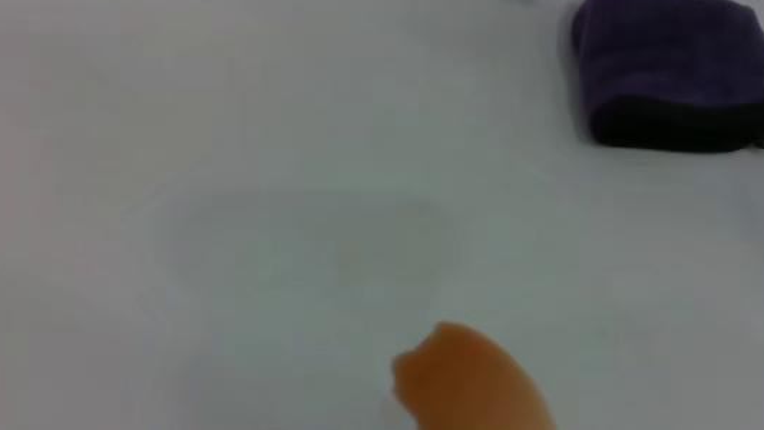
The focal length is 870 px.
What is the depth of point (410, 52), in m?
0.399
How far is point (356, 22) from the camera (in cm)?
40.3
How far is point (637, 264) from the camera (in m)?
0.349
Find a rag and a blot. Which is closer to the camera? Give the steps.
Rag: pixel (671, 59), depth ≈ 38.5 cm
Blot: pixel (478, 406), depth ≈ 29.7 cm
Compare the depths: 29.7 < 38.5
Closer to the camera: blot
